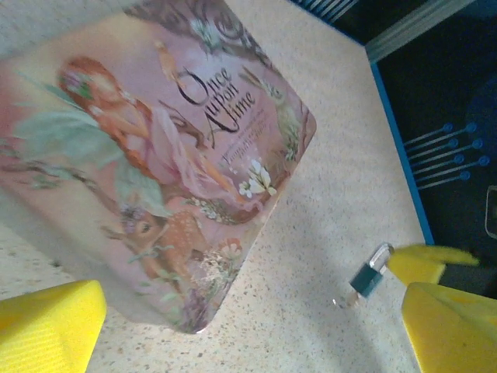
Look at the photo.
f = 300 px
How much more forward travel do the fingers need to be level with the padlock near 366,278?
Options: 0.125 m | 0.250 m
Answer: 0.125 m
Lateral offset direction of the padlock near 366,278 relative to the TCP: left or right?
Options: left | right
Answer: right
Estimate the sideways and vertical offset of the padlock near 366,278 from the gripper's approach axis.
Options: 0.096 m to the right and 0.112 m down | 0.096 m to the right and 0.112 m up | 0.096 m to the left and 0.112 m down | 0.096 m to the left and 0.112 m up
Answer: 0.096 m to the right and 0.112 m down
